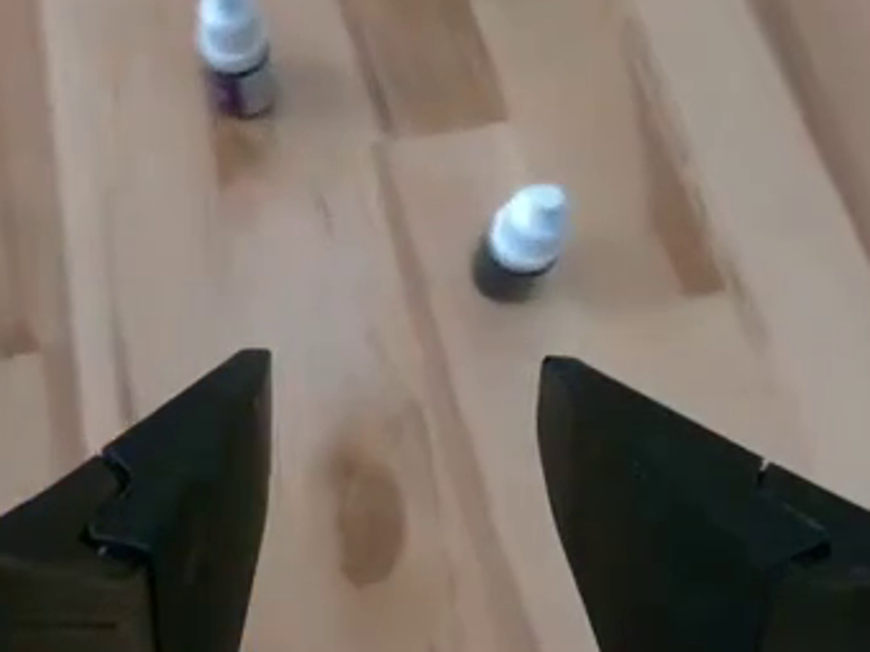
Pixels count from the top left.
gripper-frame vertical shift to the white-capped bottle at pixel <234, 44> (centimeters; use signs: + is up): 3.3
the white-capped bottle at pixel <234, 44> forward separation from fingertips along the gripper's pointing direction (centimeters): 12.1
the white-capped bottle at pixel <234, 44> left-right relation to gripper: left
